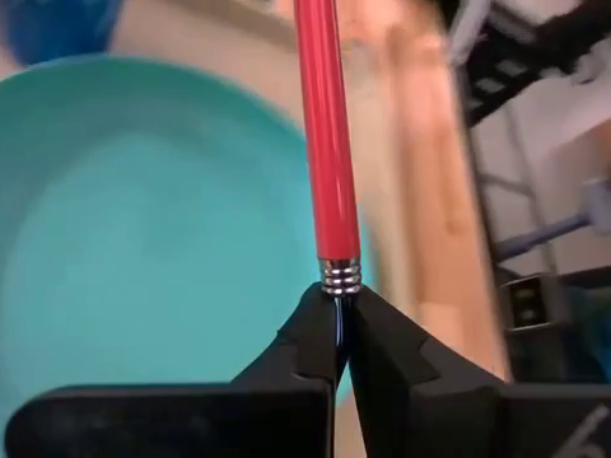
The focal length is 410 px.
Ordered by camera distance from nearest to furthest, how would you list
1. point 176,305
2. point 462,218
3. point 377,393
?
point 377,393 < point 176,305 < point 462,218

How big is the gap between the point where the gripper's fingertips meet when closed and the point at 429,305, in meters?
0.257

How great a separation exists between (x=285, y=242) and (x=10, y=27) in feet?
0.687

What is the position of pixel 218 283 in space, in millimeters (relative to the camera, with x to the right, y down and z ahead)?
(-58, 36, 273)

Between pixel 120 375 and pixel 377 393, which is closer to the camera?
pixel 377 393

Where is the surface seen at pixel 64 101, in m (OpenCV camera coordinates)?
(-0.143, -0.076, 0.245)

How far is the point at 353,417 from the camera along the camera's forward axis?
0.277m

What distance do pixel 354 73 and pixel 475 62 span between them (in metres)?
0.347

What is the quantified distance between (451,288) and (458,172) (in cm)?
13.7

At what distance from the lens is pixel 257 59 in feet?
1.171

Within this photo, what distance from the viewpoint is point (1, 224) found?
0.227 m

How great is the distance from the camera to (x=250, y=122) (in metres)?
0.302

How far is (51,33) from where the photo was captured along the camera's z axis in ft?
0.774

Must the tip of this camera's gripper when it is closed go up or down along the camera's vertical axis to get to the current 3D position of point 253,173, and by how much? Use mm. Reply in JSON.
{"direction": "up", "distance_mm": 61}

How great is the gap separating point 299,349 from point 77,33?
25.5cm

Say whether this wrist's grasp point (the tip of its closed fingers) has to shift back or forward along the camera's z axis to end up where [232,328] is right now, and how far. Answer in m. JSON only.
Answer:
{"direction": "forward", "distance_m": 0.157}

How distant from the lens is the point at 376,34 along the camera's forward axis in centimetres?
46.2

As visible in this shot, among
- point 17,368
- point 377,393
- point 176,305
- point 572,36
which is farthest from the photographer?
point 572,36

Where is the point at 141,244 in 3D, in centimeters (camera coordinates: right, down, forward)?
(-10.3, 1.0, 26.1)

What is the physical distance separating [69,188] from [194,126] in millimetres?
89

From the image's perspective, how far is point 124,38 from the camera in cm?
30.4

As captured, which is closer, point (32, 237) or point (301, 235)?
point (32, 237)

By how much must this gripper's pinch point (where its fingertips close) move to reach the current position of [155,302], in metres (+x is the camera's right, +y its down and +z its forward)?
(-0.103, 0.025, 0.142)

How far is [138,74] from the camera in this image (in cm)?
26.7

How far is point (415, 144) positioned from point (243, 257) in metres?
0.229

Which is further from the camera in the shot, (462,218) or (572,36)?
(572,36)

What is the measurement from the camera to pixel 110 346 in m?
0.230
